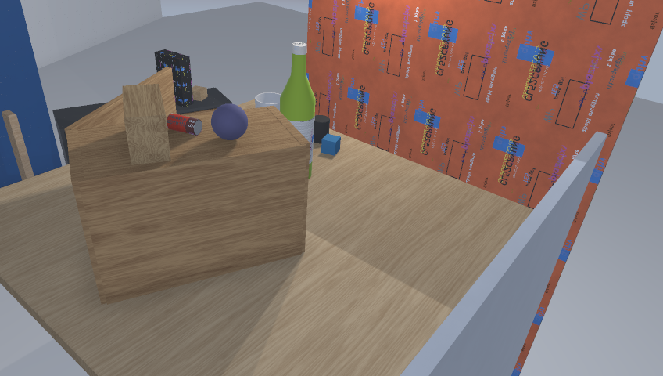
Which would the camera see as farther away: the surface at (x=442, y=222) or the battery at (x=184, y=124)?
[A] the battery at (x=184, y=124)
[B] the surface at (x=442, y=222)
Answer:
B
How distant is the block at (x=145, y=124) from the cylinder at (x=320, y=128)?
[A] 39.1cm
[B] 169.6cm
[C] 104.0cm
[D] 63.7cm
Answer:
D
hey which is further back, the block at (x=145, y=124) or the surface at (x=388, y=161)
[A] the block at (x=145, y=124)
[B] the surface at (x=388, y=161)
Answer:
B
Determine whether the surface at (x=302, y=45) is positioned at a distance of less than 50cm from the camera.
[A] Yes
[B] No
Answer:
B
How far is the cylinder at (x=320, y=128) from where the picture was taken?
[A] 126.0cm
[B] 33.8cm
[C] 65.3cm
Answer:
A
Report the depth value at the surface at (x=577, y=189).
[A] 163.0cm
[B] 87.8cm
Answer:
B
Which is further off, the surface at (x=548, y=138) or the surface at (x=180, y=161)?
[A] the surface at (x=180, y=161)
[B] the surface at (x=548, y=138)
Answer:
B
